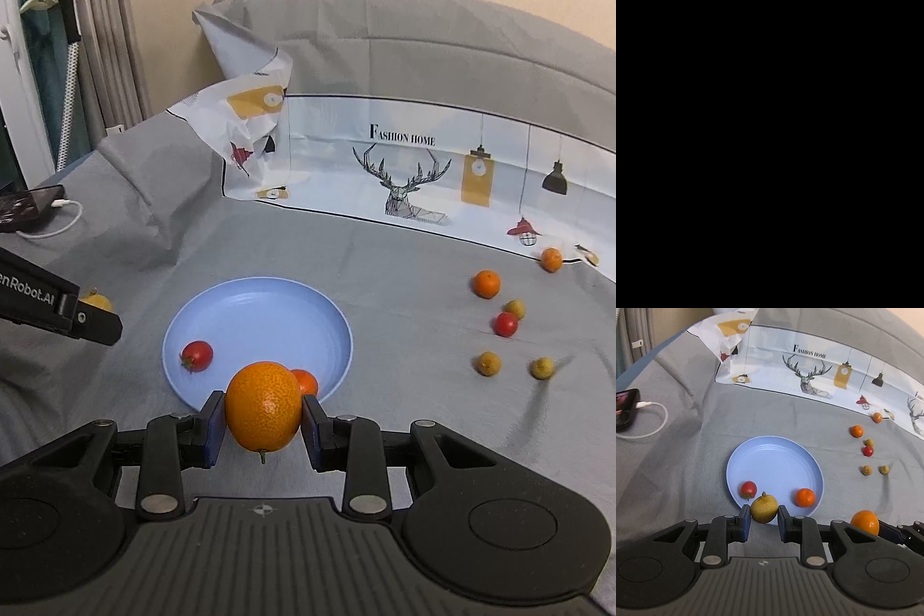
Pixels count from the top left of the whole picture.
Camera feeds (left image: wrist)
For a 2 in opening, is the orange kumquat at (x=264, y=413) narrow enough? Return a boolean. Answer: true
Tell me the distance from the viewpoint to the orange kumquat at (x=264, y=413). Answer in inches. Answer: 4.9 in
